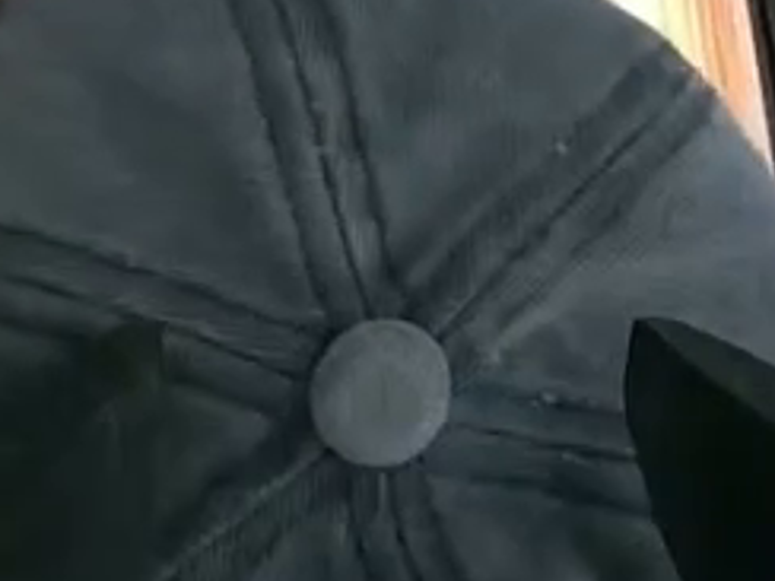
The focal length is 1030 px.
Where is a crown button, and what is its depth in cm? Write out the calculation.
Location: (382, 388)
Edge pixels: (379, 322), (379, 468)
Span in the image = 468 - 322 = 146 px
True span ≈ 1.5 cm
Distance = focal length · true span / span in the image = 1030 · 1.5 / 146 = 10.6 cm
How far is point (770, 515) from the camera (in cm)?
7.8
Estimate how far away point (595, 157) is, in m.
0.117
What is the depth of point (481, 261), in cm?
11.1
